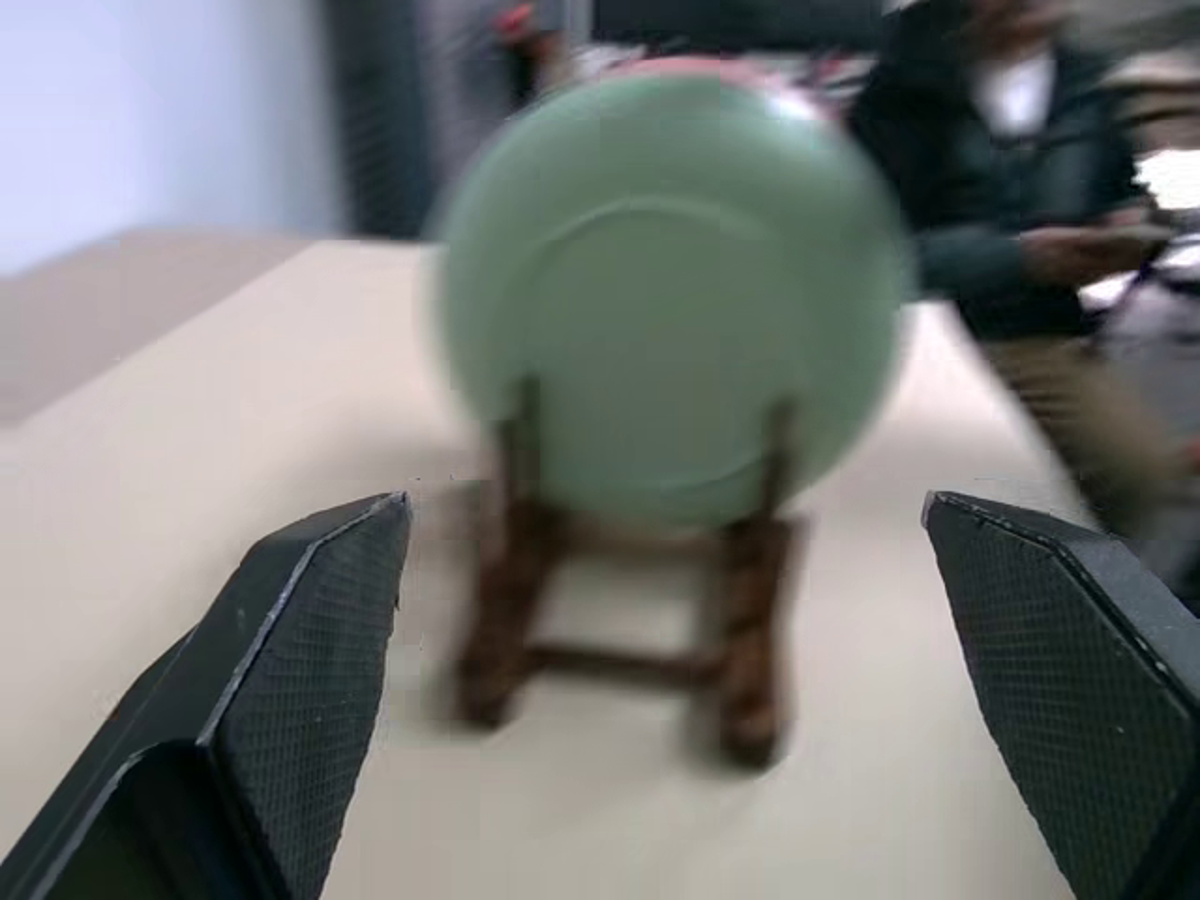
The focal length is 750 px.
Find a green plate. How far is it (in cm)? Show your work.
Pixel: (677, 248)
Edge pixels: (574, 88), (761, 470)
Span in the image = √((761 − 574)² + (470 − 88)²) = 425 px
Physical span ≈ 15.6 cm
Distance from the camera = focal length × physical span / span in the image = 750 × 15.6 / 425 = 27.5 cm
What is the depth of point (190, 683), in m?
0.060
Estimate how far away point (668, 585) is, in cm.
32.9
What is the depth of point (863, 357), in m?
0.269
